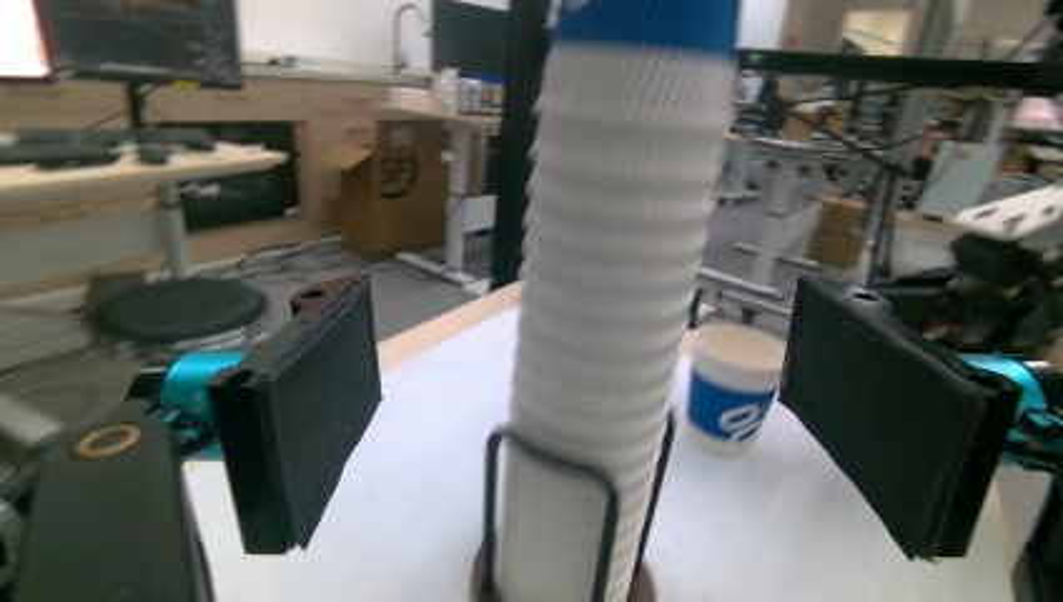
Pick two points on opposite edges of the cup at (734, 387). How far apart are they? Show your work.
True span ~ 10.9 cm
Endpoints: (726, 453), (742, 326)
Span in the image = sqrt((742 - 726)**2 + (453 - 326)**2) = 128 px
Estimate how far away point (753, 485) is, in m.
0.427
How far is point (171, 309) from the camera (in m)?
1.069
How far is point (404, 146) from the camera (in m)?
2.518
